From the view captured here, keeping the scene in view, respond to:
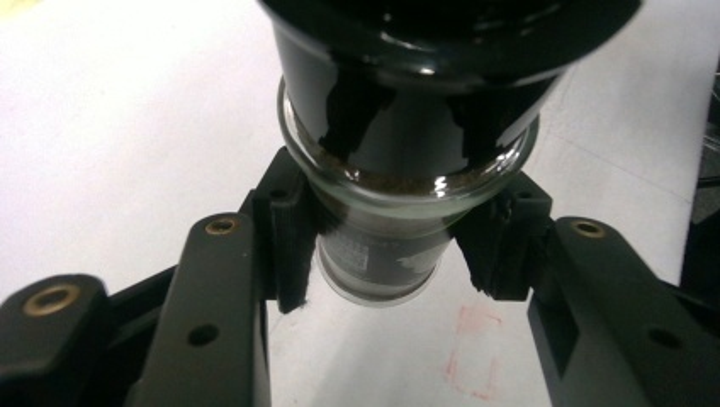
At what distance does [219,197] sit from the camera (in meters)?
0.229

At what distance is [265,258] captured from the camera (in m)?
0.082

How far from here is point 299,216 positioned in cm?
8.2

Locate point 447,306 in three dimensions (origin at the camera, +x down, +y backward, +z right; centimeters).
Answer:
(5.9, -21.2, 5.0)

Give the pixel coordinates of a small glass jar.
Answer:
(379, 246)

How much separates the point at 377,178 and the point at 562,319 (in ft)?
0.140

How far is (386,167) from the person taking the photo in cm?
6.0

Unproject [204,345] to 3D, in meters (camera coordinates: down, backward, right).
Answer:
(0.018, -0.047, -0.020)

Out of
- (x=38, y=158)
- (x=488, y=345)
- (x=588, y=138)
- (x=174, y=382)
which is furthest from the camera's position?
(x=588, y=138)

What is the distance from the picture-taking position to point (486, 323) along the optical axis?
0.210 m

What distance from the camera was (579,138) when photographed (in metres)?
0.275

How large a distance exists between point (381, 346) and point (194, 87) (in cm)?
21.8

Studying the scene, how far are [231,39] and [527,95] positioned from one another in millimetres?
292

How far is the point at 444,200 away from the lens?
63 millimetres

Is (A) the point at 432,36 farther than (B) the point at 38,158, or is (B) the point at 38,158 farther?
(B) the point at 38,158

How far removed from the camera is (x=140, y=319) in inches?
2.51

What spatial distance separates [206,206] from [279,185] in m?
0.163

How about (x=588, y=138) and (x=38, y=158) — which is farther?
(x=588, y=138)
